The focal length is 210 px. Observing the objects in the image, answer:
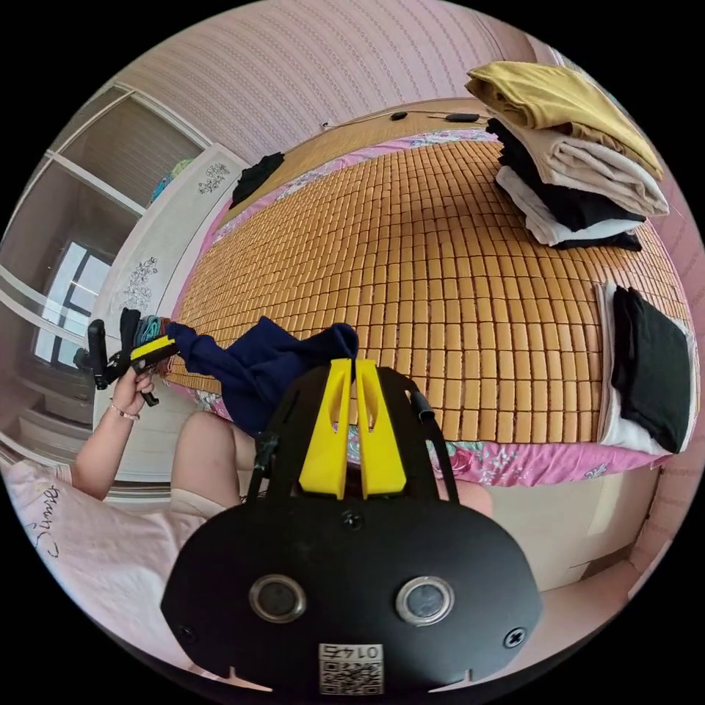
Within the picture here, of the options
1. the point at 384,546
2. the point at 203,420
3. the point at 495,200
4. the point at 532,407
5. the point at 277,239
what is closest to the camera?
the point at 384,546

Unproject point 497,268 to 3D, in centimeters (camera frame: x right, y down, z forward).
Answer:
(25.2, -16.3, 29.0)

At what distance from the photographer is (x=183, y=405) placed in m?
1.40

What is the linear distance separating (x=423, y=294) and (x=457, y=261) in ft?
0.31

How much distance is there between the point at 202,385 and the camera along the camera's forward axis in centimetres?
61.1

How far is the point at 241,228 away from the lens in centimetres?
91.2

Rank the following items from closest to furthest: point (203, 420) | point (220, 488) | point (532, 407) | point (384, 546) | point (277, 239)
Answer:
point (384, 546) < point (532, 407) < point (220, 488) < point (203, 420) < point (277, 239)

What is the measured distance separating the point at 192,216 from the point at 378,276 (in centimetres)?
183.5

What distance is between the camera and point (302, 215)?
628 millimetres

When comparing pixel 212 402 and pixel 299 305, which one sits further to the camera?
pixel 212 402

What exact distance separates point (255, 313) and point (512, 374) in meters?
0.64

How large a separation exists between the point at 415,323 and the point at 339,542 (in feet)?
1.10

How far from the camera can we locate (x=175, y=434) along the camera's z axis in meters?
1.30

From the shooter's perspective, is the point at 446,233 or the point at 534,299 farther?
the point at 446,233

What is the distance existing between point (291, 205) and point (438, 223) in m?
0.67

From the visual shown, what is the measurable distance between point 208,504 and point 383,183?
1008 millimetres

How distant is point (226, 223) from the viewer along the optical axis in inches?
45.30

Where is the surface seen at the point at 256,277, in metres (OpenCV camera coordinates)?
(-0.337, -0.289, 0.631)

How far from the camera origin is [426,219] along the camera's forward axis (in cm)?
38.9

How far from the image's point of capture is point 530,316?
250mm

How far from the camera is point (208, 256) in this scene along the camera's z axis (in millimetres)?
1063

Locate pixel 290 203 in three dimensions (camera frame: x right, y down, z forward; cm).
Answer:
(-28.0, -68.7, 72.3)

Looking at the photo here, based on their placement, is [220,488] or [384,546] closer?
[384,546]
